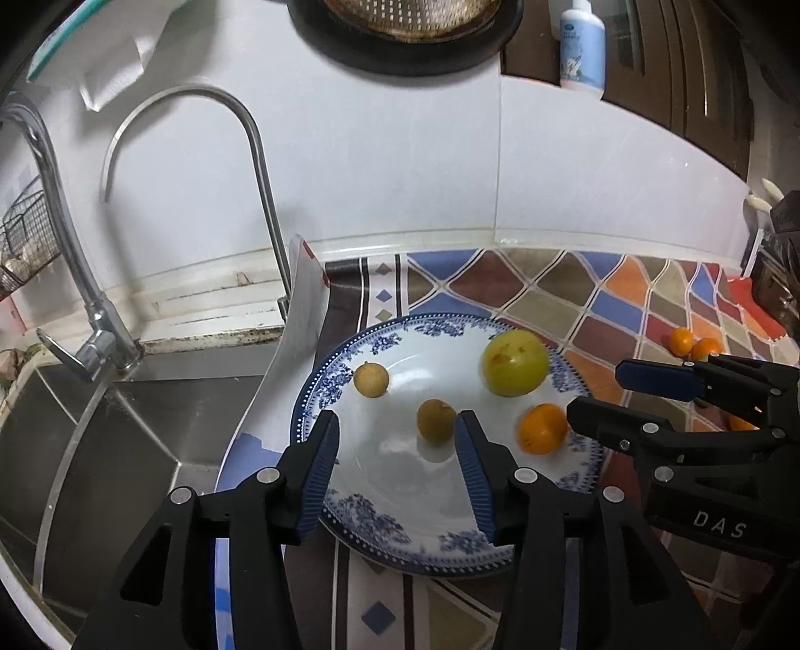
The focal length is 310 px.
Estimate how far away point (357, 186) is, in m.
0.295
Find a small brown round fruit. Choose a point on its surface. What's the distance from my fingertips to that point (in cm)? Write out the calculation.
Where the fingertips would meet: at (395, 420), depth: about 13.1 cm
Small brown round fruit: at (370, 380), depth: about 21.8 cm
Forward = object depth - fingertip depth = 21.8 - 13.1 = 8.7 cm
Right of the fingertips: about -1.8 cm
Down from the fingertips: about -0.6 cm
Distance = sqrt(forward^2 + right^2 + down^2) = sqrt(8.7^2 + (-1.8)^2 + (-0.6)^2) = 8.9 cm
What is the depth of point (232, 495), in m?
0.073
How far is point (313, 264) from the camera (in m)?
0.291
